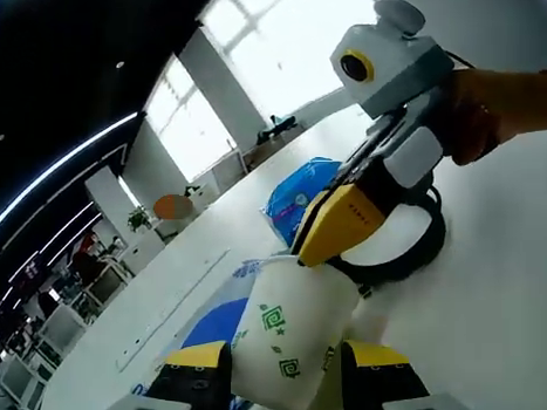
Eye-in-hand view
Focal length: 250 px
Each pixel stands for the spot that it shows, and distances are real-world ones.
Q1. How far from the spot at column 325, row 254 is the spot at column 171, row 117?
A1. Around 480.3 centimetres.

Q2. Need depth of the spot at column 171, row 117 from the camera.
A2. Around 418.3 centimetres.

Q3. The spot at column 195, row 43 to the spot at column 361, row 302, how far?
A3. Around 387.9 centimetres.

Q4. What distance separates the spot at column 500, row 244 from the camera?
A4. Around 12.1 centimetres.

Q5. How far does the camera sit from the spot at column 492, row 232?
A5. Around 13.5 centimetres.

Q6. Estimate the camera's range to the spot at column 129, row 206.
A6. Around 493.3 centimetres.

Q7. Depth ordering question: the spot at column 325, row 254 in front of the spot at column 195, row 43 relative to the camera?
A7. Yes.

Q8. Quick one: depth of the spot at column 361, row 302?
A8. Around 17.0 centimetres.

